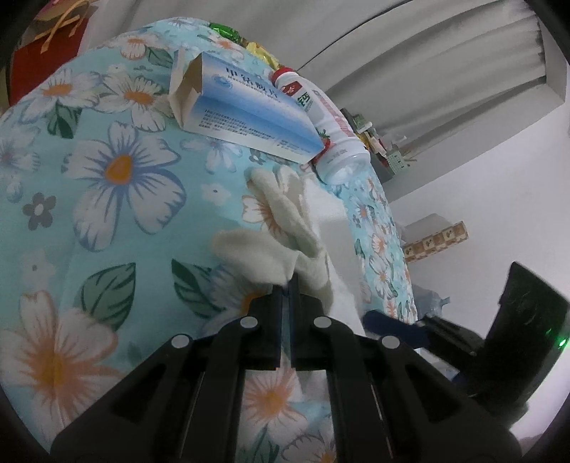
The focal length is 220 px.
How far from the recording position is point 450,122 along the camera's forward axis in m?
1.247

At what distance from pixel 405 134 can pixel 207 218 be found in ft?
5.897

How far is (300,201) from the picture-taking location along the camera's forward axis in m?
0.159

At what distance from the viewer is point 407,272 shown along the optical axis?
38.7 cm

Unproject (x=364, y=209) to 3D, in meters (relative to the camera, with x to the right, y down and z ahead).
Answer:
(0.117, -0.025, 0.310)

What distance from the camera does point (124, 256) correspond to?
7.3cm

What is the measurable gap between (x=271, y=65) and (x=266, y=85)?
203 millimetres

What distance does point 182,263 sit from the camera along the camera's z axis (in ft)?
0.305

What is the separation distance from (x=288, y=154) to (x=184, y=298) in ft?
0.505

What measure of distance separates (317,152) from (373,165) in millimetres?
1244

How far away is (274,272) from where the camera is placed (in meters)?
0.108

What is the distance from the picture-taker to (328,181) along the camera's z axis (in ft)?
0.796

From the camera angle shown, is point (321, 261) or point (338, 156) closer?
point (321, 261)

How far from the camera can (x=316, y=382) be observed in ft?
0.384

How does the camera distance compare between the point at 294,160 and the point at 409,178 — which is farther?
the point at 409,178

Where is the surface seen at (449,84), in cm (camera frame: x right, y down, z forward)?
(111.2, -96.5, 93.4)
